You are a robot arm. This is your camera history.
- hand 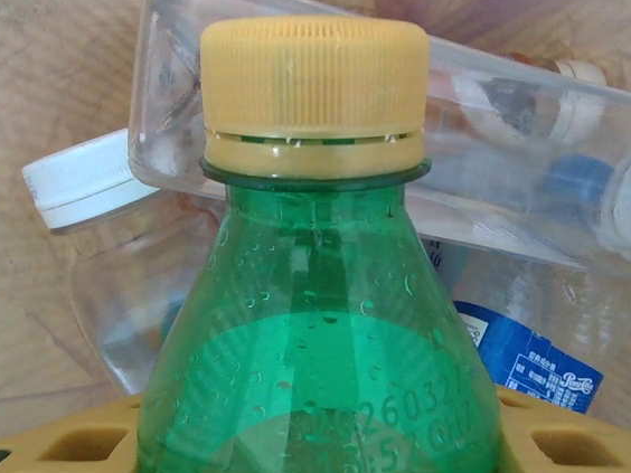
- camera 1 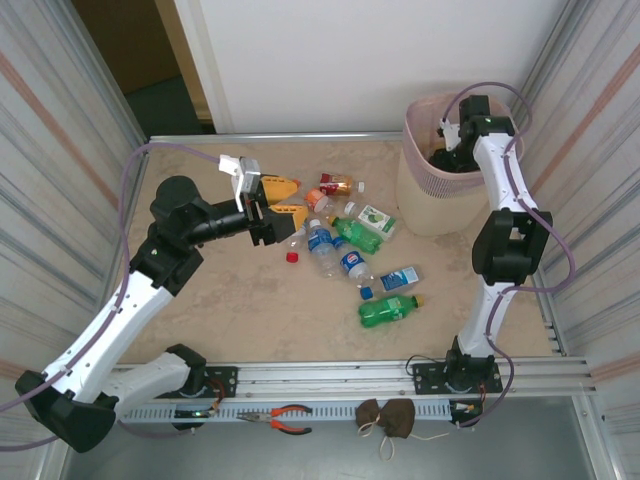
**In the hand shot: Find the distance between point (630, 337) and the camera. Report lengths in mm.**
Point (630, 337) is at a depth of 158 mm.

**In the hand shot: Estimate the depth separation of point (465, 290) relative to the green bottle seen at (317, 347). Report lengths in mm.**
The distance from the camera to point (465, 290) exceeds that to the green bottle seen at (317, 347) by 91 mm.

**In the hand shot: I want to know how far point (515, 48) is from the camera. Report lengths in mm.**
The range from the camera to point (515, 48) is 156 mm.

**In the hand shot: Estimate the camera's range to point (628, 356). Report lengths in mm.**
The z-distance from the camera to point (628, 356) is 159 mm.

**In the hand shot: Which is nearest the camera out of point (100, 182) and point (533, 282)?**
In the comparison between point (100, 182) and point (533, 282), the closer to the camera is point (100, 182).

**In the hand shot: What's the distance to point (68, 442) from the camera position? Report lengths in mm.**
From the lens, point (68, 442) is about 69 mm away.

